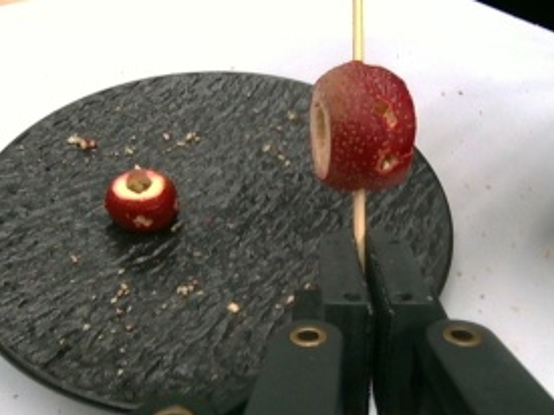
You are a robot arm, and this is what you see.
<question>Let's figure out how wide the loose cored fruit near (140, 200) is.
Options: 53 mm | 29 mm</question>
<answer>29 mm</answer>
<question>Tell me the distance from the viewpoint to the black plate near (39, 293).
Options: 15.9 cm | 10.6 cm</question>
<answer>15.9 cm</answer>
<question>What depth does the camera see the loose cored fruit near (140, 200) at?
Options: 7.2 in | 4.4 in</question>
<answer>7.2 in</answer>
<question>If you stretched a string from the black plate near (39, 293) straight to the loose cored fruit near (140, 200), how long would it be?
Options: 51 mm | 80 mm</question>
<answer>51 mm</answer>
